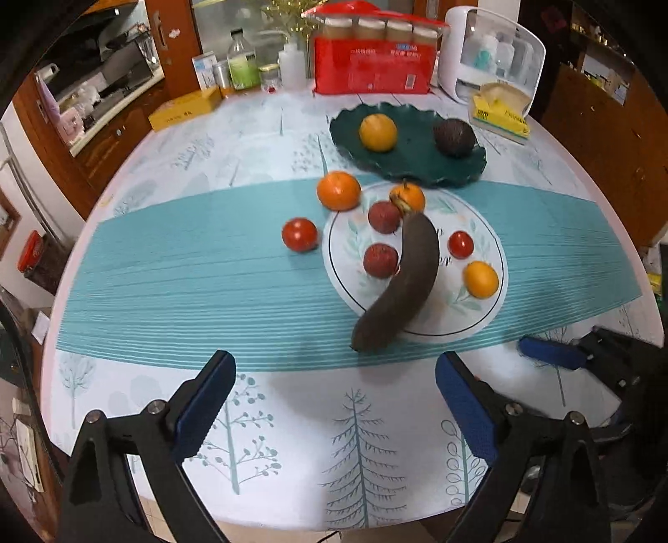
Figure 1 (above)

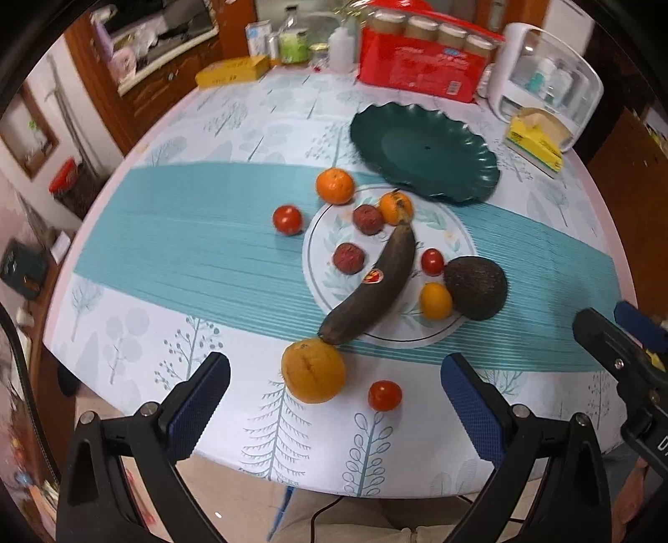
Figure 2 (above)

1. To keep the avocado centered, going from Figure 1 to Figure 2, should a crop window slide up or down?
down
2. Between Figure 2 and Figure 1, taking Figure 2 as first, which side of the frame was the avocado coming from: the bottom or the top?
the bottom
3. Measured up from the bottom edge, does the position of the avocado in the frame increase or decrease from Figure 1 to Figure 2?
decrease
